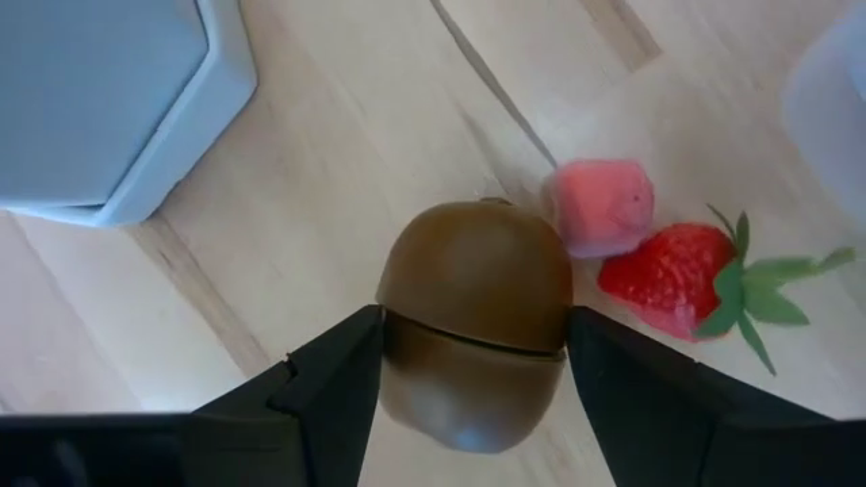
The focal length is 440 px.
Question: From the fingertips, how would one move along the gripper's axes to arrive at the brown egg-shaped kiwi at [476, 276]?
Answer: left by 0.001 m / up by 0.014 m / back by 0.003 m

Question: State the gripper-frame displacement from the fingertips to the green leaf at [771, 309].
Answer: right by 0.075 m / up by 0.003 m / forward by 0.002 m

